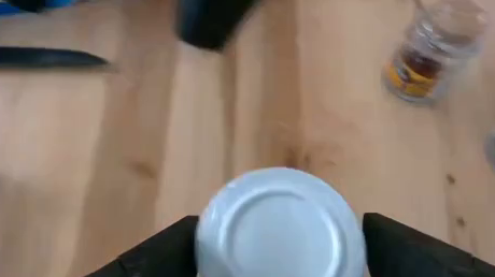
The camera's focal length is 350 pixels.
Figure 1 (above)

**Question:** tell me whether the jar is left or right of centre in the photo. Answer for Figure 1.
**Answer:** right

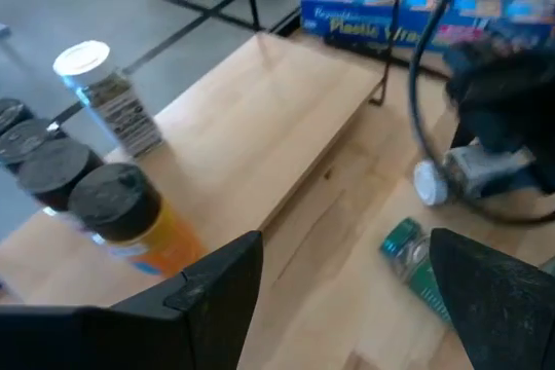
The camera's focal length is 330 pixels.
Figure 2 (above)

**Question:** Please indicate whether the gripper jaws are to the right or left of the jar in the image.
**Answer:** right

